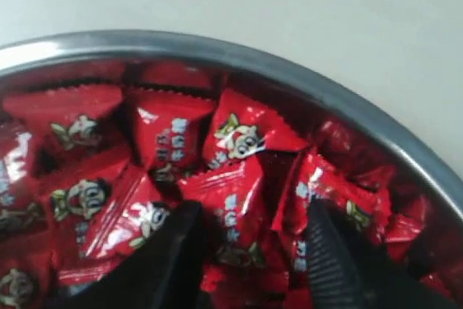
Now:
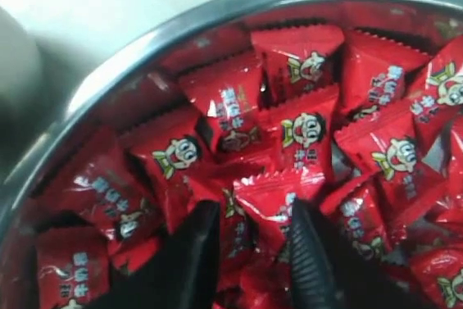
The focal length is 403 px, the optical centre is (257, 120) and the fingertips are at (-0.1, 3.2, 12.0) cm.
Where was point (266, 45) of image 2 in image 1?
[22, 112]
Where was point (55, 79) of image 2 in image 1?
out of view
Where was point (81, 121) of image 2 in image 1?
out of view
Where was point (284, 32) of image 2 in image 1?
[45, 95]
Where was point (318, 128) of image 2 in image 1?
[101, 196]
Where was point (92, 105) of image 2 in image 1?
out of view
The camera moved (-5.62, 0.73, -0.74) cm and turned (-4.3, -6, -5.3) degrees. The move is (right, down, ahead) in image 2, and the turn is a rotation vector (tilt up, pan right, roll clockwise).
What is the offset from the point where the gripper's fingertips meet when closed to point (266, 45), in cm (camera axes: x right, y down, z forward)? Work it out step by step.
In image 1: (22, 112)
Lens distortion: small
Corrected for the turn = (22, 112) rotated by (4.3, 6, 5.3) degrees = (77, 64)
Disparity in x = 77 - 266 = -189 px
Pixels from centre = 77 - 257 = -180 px
Depth = (focal length * move right - pixels from centre * move ahead) / disparity = (403 * (-5.62) - (-180) * (-0.74)) / (-189) = (-2264.86 - 133.2) / (-189) = -2398.06 / (-189) = 12.7 cm
Right of the camera = (x - centre x) * depth / focal length = (266 - 257) * 12.7 / 403 = 0.3 cm
Down from the camera = (y - centre y) * depth / focal length = (45 - 120) * 12.7 / 403 = -2.4 cm
Offset = (right, down, depth) - fingertips = (0.3, -2.4, 12.7) - (-0.1, 3.2, 12.0) = (0.4, -5.6, 0.7) cm
Between the fingers? no
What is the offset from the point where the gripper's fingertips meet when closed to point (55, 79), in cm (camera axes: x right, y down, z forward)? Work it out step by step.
In image 1: out of view, so can't triangulate
Depth: about 16.1 cm
Right of the camera = (x - centre x) * depth / focal length = (55 - 257) * 16.1 / 403 = -8.1 cm
Down from the camera = (y - centre y) * depth / focal length = (79 - 120) * 16.1 / 403 = -1.6 cm
Offset = (right, down, depth) - fingertips = (-8.1, -1.6, 16.1) - (-0.1, 3.2, 12.0) = (-8.0, -4.8, 4.1) cm
Between the fingers? no
